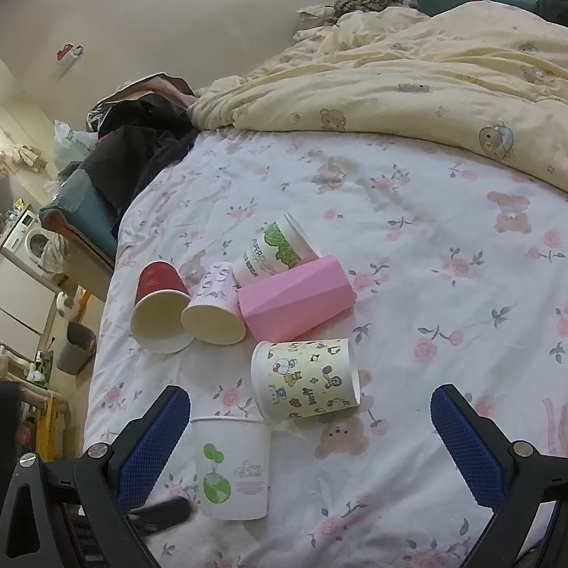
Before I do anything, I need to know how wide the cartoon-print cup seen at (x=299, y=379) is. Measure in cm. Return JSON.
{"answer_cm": 7.4}
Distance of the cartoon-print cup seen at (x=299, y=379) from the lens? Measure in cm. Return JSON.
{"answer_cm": 20.3}
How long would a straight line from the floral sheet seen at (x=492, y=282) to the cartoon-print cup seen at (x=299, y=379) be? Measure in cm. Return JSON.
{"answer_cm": 19.2}
